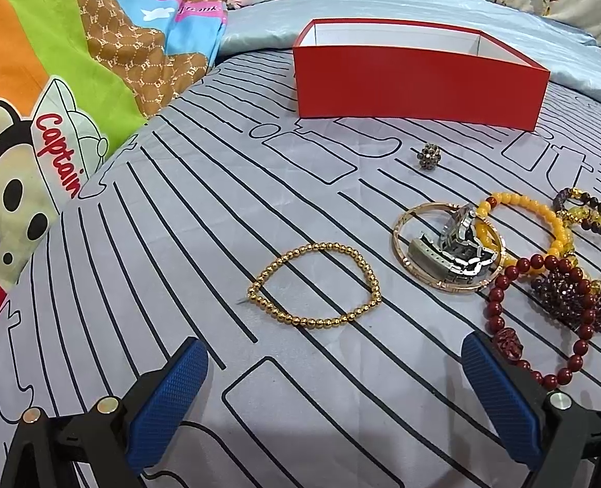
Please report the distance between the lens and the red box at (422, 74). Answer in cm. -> 21.4 centimeters.
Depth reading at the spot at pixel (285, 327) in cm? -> 13.6 centimeters.
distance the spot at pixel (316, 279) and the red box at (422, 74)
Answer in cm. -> 18.7 centimeters.
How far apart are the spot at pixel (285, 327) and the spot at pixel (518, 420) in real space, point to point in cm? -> 10.0 centimeters.
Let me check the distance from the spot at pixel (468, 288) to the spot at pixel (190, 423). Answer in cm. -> 13.7 centimeters.
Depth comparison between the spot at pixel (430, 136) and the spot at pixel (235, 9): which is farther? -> The spot at pixel (235, 9).
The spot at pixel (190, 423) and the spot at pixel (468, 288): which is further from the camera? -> The spot at pixel (468, 288).
